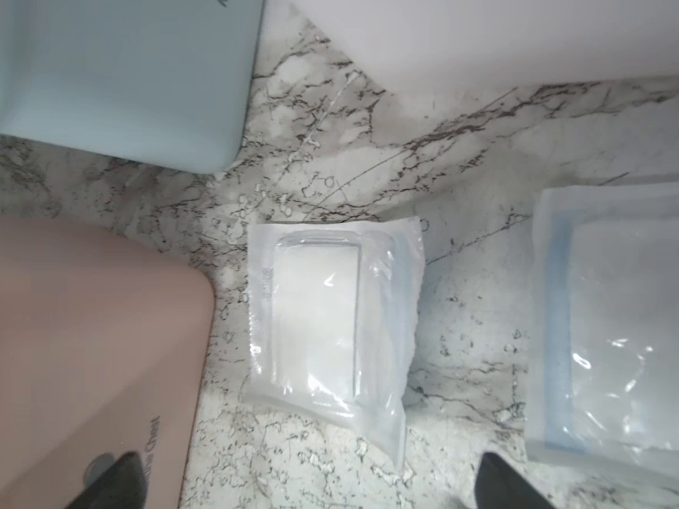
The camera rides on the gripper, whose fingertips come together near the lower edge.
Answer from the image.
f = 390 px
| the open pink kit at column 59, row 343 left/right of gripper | left |
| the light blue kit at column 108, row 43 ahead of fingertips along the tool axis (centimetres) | 10.6 |
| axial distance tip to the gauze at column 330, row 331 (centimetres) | 10.0 |
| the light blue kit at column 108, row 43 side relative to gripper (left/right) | left |
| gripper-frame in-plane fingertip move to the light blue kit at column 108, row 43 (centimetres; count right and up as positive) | [-8.1, 9.1] |
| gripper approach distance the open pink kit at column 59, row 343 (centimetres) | 6.5 |
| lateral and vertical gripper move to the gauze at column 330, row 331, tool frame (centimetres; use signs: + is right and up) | [0.8, -3.2] |
